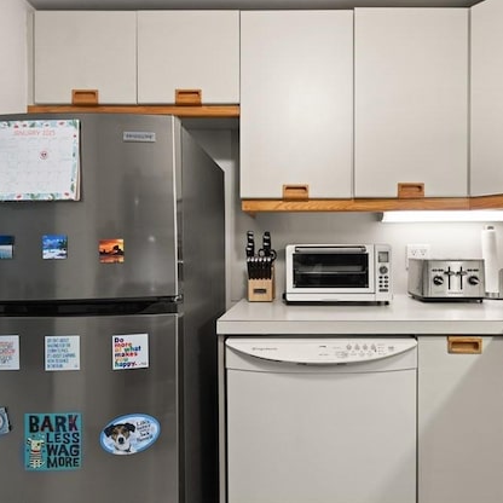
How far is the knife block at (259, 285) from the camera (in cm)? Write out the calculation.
Edge pixels: (272, 266), (272, 301)
Actual span ~ 16.9 cm
Span in the image = 301 - 266 = 35 px
Focal length ~ 420 px
Depth = focal length * actual span / span in the image = 420 * 16.9 / 35 = 202.8 cm
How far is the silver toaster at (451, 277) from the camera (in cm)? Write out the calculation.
Edge pixels: (407, 279), (485, 279)
Actual span ~ 33.9 cm
Span in the image = 485 - 407 = 78 px
Depth = focal length * actual span / span in the image = 420 * 33.9 / 78 = 182.5 cm
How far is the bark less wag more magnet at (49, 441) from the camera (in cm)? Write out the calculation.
Edge pixels: (23, 441), (82, 441)
Actual span ~ 16.4 cm
Span in the image = 82 - 23 = 59 px
Depth = focal length * actual span / span in the image = 420 * 16.4 / 59 = 116.7 cm
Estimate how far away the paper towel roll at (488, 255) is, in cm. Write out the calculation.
Edge pixels: (487, 225), (493, 292)
Actual span ~ 32.5 cm
Span in the image = sqrt((493 - 487)**2 + (292 - 225)**2) = 67 px
Depth = focal length * actual span / span in the image = 420 * 32.5 / 67 = 203.7 cm
